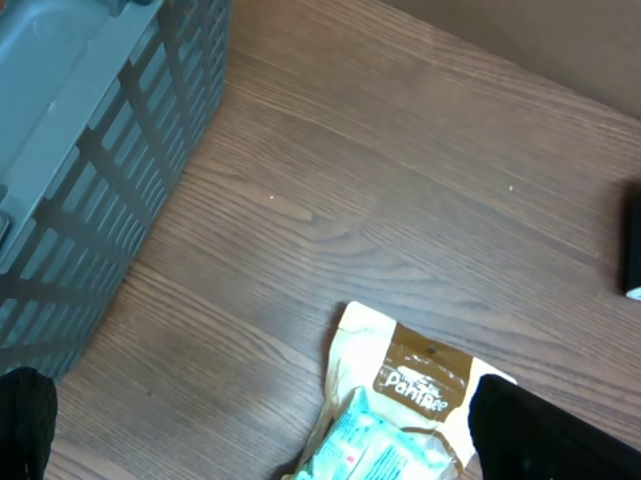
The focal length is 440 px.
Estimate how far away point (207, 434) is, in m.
0.38
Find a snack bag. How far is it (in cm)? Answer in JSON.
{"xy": [391, 432], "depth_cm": 32.5}
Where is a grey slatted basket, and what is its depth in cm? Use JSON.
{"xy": [23, 107], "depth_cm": 42.0}
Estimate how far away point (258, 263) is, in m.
0.41
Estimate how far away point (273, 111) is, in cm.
44.6
